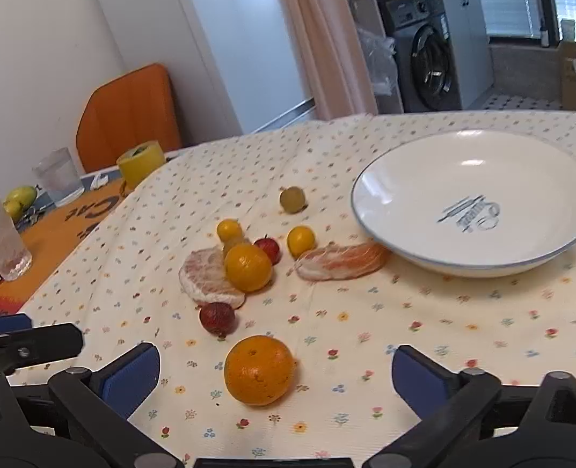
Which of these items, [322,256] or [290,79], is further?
[290,79]

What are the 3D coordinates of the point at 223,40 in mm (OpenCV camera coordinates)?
(-175, -538, 1009)

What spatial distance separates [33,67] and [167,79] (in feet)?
1.677

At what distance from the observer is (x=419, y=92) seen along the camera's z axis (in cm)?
169.6

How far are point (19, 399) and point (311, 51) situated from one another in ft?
4.298

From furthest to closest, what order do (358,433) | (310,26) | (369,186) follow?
1. (310,26)
2. (369,186)
3. (358,433)

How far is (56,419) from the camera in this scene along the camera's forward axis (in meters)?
0.073

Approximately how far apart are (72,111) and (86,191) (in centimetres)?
71.8

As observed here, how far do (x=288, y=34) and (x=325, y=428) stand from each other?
1211 mm

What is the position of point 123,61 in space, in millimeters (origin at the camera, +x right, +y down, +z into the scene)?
(-595, -642, 1288)

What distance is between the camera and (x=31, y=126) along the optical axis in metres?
1.139

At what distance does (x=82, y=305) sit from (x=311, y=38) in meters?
1.120

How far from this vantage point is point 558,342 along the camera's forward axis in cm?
19.3

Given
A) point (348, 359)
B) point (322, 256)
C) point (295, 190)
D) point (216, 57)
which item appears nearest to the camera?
point (348, 359)

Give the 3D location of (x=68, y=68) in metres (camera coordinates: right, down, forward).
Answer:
(-0.769, -0.599, 1.182)

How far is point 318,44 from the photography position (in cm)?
120.6

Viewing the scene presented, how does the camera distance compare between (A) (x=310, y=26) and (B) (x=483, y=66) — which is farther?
(B) (x=483, y=66)

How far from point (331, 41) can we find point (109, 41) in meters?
0.799

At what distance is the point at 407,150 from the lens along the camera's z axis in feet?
1.225

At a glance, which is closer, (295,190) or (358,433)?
(358,433)

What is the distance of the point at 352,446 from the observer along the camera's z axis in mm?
189

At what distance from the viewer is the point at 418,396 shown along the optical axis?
0.109 meters

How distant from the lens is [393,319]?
25.4 cm
